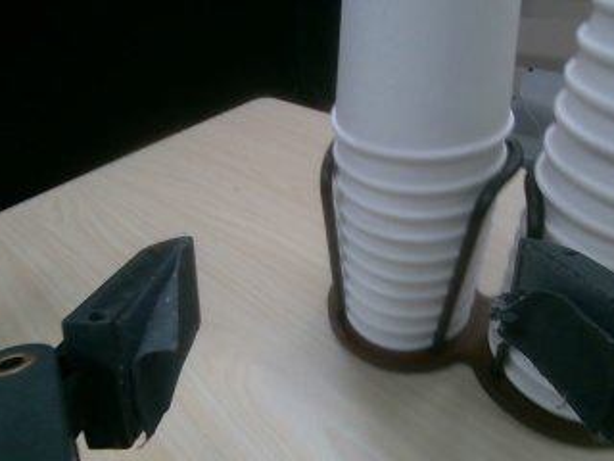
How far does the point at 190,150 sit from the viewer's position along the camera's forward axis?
0.53m

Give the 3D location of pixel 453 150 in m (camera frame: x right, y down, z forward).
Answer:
(0.063, -0.034, 0.178)

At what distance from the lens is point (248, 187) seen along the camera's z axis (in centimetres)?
45.1

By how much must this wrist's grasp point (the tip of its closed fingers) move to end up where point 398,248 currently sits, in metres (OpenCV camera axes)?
(0.035, 0.003, 0.098)

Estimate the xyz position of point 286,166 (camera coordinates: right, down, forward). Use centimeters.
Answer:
(-2.3, -7.3, 47.8)

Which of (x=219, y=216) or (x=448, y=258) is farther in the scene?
(x=219, y=216)

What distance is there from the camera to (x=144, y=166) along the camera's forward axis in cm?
51.3

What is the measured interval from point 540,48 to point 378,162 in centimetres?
158.5

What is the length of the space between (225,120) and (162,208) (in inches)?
8.44

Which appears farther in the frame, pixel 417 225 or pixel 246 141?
pixel 246 141

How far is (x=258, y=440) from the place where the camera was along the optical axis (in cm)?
23.7

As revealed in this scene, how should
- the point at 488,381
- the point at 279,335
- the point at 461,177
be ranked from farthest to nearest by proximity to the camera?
the point at 279,335, the point at 488,381, the point at 461,177

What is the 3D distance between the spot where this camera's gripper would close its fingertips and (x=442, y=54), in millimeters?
97

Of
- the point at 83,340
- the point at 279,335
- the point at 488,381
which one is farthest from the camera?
the point at 279,335

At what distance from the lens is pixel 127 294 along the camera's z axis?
71mm

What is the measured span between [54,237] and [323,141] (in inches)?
12.26

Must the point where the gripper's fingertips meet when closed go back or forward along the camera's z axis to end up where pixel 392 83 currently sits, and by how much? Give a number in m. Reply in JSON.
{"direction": "forward", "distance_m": 0.058}

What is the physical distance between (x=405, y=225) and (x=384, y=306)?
62 mm

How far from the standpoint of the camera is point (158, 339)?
7.2 centimetres

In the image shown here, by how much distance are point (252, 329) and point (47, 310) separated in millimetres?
172

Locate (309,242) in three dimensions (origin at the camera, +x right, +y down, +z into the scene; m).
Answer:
(0.003, 0.011, 0.369)

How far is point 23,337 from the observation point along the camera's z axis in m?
0.32

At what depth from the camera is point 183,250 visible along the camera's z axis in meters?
0.09

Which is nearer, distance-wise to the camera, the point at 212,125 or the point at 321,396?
the point at 321,396

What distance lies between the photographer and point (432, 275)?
0.22m

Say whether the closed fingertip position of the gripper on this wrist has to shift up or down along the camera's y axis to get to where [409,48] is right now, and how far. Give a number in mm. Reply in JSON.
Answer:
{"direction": "up", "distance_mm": 77}
